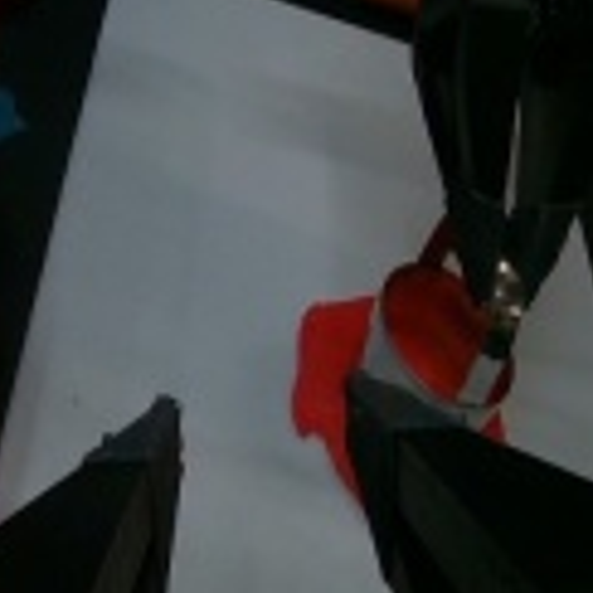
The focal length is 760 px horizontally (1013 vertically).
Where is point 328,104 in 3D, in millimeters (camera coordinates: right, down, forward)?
(15, -72, 383)

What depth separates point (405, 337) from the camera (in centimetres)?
26.6

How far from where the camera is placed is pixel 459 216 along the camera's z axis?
0.249m

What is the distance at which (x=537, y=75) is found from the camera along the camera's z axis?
0.816 ft

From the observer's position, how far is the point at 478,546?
9.0cm

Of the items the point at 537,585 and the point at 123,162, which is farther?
the point at 123,162

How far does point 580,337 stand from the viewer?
35.4 centimetres

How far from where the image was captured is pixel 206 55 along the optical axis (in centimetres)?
37.5

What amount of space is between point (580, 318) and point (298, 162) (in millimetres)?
142

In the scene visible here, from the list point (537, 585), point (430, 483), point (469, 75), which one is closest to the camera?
point (537, 585)

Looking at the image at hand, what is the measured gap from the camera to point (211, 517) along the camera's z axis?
10.12 inches

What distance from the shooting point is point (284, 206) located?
1.114 ft

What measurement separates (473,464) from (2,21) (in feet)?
1.023

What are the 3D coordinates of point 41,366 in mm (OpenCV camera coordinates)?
(-91, 19, 266)

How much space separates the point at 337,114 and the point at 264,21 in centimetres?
5.9

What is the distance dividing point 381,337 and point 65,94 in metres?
0.168

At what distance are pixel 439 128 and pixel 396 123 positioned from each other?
5.74 inches

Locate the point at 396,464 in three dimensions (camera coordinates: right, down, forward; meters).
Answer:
(0.015, 0.020, 0.119)

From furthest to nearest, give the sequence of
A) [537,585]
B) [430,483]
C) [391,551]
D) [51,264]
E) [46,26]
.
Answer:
1. [46,26]
2. [51,264]
3. [391,551]
4. [430,483]
5. [537,585]

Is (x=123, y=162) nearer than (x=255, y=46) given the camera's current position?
Yes

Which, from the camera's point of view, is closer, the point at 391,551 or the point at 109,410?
the point at 391,551

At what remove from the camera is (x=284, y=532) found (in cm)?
26.2

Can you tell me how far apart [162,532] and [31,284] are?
0.590ft
